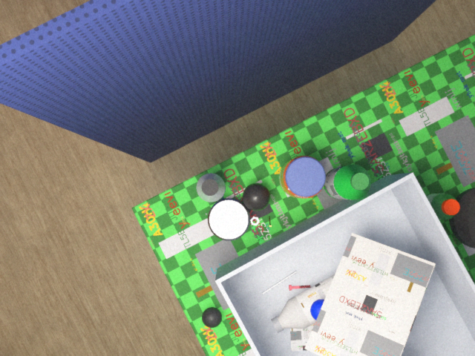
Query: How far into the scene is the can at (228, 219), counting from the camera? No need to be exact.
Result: 46 inches
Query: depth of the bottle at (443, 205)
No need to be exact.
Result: 43 inches
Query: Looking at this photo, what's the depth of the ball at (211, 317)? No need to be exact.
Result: 45 inches
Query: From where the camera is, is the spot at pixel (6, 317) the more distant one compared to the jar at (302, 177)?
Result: yep
